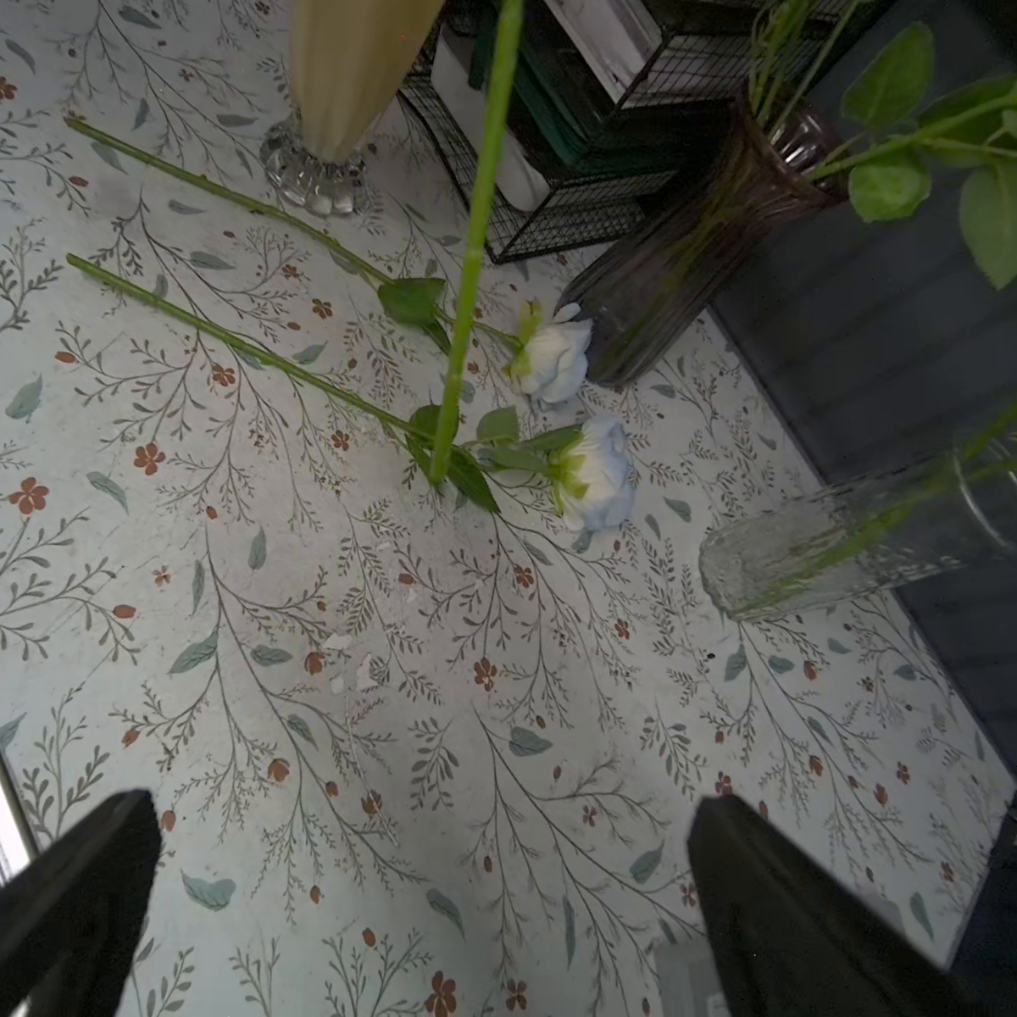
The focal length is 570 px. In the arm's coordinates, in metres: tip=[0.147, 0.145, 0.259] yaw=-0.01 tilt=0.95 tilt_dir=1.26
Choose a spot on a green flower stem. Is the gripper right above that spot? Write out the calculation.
Green flower stem: at (119, 284)
Where the gripper would land: (251, 789)
Offset right in the picture ≈ -0.122 m
Offset up in the picture ≈ 0.273 m
Picture right, in the arm's axes = (cos(yaw), sin(yaw)) = (cos(-0.01), sin(-0.01)) = (1.000, -0.010)
Picture up, in the arm's axes = (-sin(yaw), cos(yaw)) = (0.010, 1.000)
Move = offset right × picture right + offset up × picture up = -0.122 × (1.000, -0.010) + 0.273 × (0.010, 1.000) = (-0.119, 0.274) m
Goal = tip + move = (0.147, 0.145) + (-0.119, 0.274) = (0.028, 0.419) m
Length of the move = √((-0.119)² + 0.274²) = 0.299 m
Lined up (within 0.02 m)? 0.299 ≥ 0.02, so no
